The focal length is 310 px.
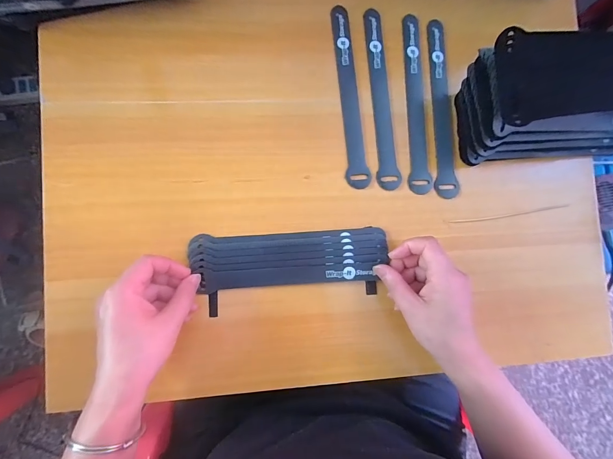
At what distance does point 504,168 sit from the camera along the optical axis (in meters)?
0.373

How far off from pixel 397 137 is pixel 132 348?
1.076ft

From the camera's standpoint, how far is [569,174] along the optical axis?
0.379 metres

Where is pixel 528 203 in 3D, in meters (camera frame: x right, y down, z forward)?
(0.258, -0.030, 0.361)

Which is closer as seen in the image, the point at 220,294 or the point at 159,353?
the point at 159,353

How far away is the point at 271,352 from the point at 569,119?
0.382 m

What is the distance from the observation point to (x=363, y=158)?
34.2 cm

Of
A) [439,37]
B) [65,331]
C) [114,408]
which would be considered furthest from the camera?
[439,37]

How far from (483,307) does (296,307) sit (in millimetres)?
220

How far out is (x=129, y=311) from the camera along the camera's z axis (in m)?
0.248

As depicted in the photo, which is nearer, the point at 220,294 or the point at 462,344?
the point at 462,344

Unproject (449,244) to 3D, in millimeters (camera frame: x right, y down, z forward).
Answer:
(163, 17, 351)

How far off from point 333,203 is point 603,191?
40.8 cm

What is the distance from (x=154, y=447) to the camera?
0.327 m

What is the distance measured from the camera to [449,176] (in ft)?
1.156

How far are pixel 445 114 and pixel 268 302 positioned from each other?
29.2 centimetres

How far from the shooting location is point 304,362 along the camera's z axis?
0.320 metres

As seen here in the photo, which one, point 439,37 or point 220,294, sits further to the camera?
point 439,37

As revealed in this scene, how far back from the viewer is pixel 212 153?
0.341 metres

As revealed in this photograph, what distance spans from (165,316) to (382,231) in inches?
8.87

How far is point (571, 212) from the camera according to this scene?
0.367 meters

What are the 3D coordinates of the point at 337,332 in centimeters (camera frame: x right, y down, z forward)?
(3.2, 10.8, 32.4)

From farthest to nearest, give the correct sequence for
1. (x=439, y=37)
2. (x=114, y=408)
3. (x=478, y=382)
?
(x=439, y=37), (x=478, y=382), (x=114, y=408)
